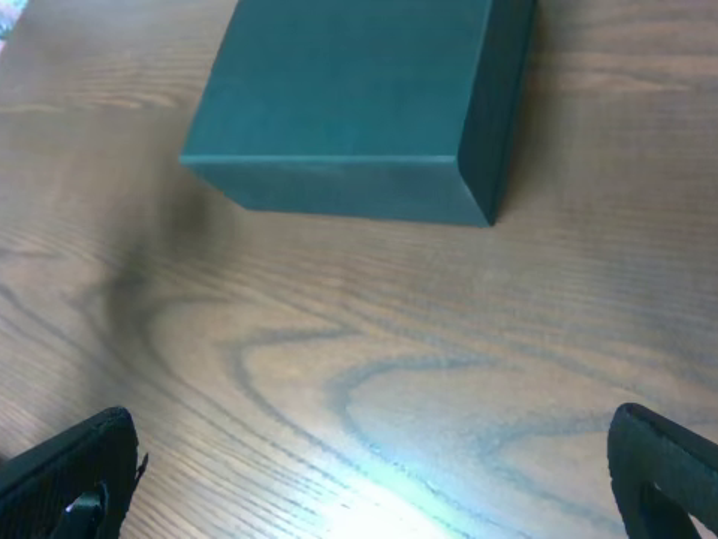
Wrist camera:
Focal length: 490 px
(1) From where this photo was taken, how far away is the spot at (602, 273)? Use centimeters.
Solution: 26.1 centimeters
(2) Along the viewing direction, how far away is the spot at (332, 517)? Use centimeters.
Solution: 28.8 centimeters
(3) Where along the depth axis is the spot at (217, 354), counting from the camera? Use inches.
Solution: 14.6 inches
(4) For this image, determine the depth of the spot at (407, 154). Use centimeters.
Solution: 24.6 centimeters
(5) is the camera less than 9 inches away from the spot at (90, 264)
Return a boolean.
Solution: false
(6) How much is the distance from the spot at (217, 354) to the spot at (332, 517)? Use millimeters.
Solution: 148 millimeters
